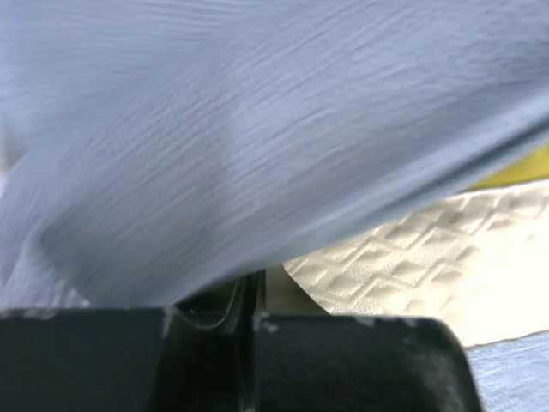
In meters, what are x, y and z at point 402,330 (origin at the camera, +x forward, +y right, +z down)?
(0.032, 0.012, 0.011)

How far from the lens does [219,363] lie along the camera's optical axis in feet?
0.168

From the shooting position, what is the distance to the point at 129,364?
30mm

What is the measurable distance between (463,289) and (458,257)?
0.041 ft

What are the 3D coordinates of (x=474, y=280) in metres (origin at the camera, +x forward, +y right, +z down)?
(0.130, 0.078, 0.027)

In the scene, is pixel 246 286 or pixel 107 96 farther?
pixel 107 96

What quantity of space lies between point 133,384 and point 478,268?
0.136 m

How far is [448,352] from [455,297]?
0.114 m

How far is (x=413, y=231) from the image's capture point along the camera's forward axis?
132 millimetres

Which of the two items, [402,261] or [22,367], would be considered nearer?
[22,367]

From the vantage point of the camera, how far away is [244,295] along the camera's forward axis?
8.7 cm

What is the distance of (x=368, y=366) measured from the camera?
0.030 m

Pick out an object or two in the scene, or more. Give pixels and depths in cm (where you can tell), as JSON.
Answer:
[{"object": "dimpled pillow", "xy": [446, 257], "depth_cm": 13.0}, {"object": "pillowcase", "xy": [240, 146]}]

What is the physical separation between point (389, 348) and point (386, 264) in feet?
0.341

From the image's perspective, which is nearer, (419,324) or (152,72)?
(419,324)

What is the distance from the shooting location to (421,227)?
0.434 feet

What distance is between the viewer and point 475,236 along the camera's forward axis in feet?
0.429

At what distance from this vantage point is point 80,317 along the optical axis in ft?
0.108
